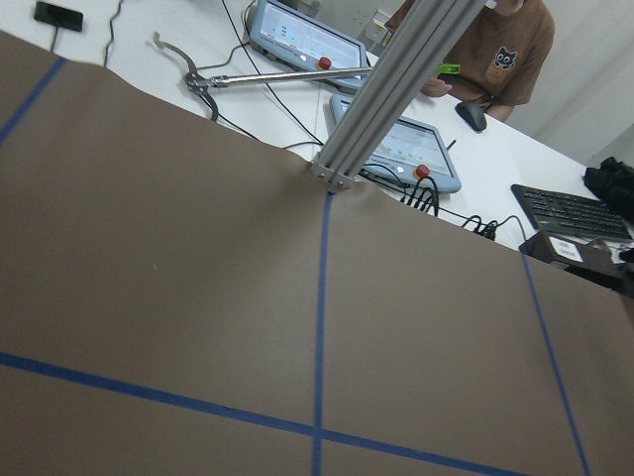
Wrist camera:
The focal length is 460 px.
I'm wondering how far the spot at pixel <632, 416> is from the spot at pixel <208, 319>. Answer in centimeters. 62.5 centimeters.
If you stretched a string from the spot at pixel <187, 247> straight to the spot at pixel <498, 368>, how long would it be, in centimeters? 43.7 centimeters.
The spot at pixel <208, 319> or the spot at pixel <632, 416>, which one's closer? The spot at pixel <208, 319>.
